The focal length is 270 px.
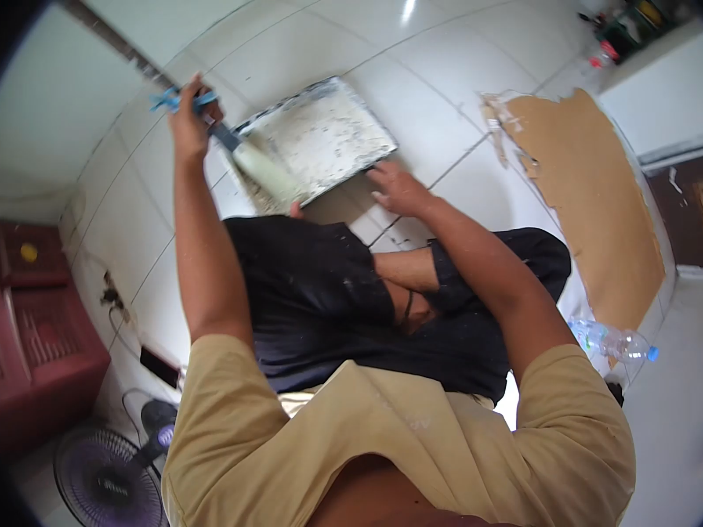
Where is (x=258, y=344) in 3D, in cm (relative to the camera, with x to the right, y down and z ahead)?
(-15.3, 13.0, 40.7)

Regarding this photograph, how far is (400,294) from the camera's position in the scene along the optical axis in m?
0.521

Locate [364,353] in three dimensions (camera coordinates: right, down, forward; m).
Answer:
(0.022, 0.159, 0.460)

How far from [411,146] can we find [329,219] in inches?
11.11

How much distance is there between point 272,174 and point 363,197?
0.212 meters

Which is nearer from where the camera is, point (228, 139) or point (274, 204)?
point (228, 139)

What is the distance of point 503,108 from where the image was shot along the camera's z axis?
0.598 metres

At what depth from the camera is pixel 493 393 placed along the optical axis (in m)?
0.431

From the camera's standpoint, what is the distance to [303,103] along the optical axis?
0.590 meters

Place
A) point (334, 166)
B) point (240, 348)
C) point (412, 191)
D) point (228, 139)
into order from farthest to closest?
point (334, 166), point (412, 191), point (228, 139), point (240, 348)

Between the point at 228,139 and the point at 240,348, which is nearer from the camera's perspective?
the point at 240,348

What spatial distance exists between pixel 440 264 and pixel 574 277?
517 mm

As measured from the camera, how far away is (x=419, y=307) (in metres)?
0.521

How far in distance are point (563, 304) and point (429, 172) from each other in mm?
553

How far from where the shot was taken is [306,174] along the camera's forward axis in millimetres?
597

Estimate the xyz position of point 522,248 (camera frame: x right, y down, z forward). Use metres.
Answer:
(0.306, -0.029, 0.417)

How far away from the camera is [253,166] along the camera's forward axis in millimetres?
558

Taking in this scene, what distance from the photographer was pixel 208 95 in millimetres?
278

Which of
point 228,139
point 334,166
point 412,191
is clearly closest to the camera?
point 228,139

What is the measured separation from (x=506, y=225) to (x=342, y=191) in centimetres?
41.7

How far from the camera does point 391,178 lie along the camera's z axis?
1.666ft

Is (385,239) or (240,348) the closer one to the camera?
(240,348)

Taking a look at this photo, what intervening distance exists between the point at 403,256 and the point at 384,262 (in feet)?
0.136
